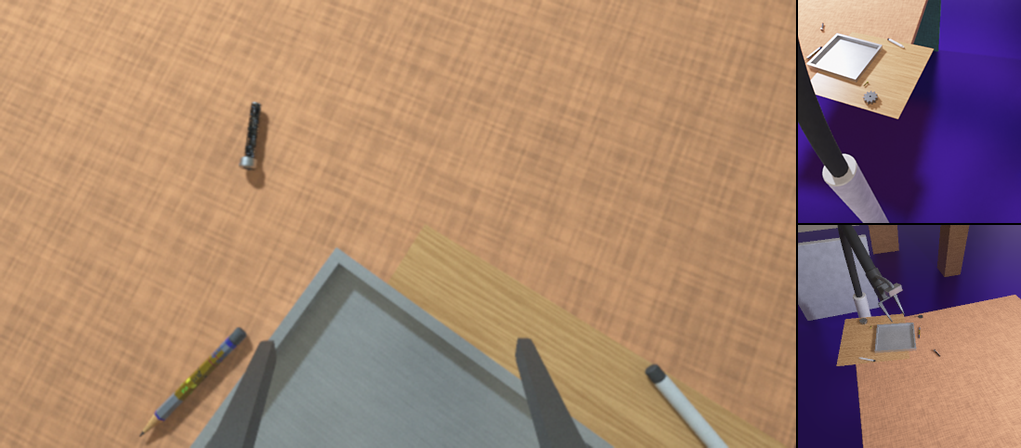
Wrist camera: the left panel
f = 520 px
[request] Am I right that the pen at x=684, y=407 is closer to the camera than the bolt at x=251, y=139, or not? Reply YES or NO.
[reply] YES.
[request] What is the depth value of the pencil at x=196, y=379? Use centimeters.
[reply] 34.3
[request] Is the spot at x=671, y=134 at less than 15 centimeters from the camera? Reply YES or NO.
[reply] NO.
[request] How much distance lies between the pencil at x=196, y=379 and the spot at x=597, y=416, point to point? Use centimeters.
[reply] 26.2
